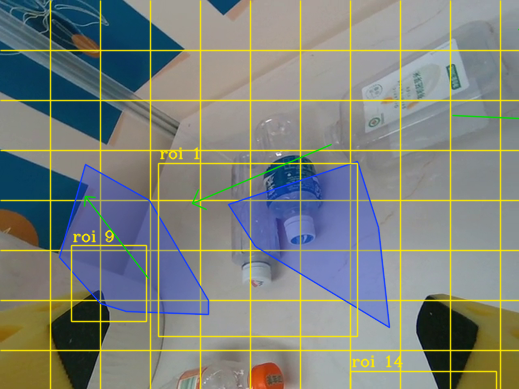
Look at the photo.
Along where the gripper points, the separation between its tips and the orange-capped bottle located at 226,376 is 13 centimeters.
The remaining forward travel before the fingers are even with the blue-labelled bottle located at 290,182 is 24 centimeters.
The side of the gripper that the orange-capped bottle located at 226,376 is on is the left.
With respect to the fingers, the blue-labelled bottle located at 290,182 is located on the right.
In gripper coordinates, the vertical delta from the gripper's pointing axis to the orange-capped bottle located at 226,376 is 23 centimeters down.
